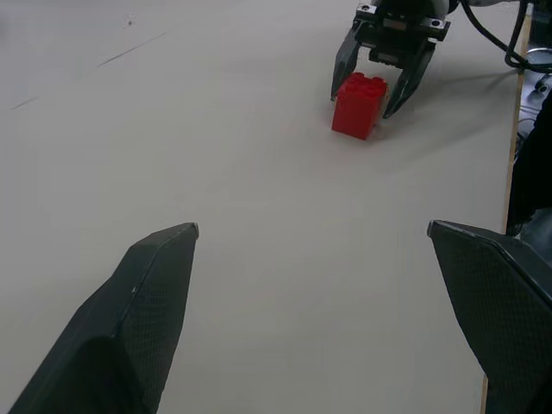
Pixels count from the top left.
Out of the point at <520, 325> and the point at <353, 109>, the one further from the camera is the point at <353, 109>.
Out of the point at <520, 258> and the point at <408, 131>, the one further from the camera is the point at <408, 131>.
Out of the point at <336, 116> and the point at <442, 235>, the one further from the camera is the point at <336, 116>.
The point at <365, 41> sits 288 mm from the camera.
